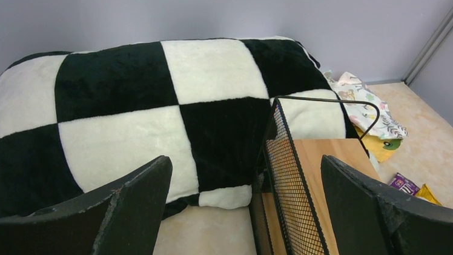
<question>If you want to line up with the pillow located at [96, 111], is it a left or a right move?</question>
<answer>left</answer>
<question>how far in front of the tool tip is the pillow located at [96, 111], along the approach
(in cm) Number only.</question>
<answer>15.7</answer>
